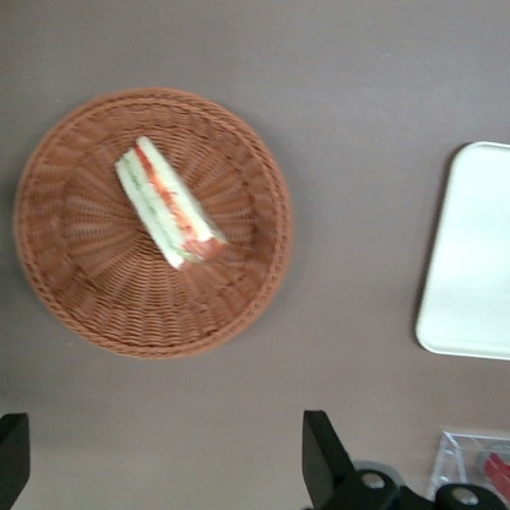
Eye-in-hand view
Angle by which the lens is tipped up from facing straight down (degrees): 16°
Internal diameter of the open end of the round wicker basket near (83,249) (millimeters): 273 millimetres
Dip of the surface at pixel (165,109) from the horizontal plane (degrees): 57°
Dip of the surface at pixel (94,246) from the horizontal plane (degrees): 5°
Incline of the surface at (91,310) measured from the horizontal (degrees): 54°
